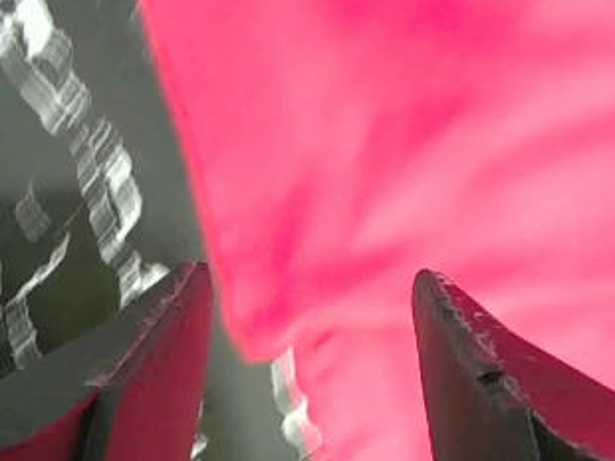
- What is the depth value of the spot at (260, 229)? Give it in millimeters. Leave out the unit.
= 246
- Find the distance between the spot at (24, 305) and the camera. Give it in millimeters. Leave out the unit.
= 284
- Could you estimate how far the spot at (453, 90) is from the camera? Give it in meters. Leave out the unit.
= 0.215
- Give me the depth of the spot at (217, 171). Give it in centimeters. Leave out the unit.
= 24.4
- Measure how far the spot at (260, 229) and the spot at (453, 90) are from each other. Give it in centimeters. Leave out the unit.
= 7.4
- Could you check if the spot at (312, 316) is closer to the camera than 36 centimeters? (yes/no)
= yes
